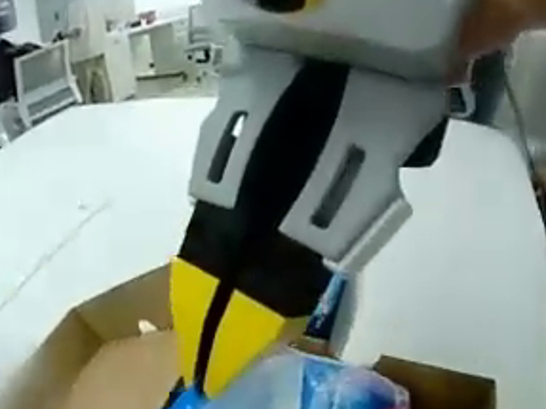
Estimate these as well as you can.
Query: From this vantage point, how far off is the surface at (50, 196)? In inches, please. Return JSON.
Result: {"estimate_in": 22.8}
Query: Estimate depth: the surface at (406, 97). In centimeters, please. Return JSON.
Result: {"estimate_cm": 11.4}
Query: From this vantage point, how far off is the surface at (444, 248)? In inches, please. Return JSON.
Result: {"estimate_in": 15.4}
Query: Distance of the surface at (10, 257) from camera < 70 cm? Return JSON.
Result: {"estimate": true}
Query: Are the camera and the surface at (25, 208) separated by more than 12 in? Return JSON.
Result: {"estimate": true}
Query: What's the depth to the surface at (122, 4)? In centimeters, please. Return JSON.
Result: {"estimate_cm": 429.5}
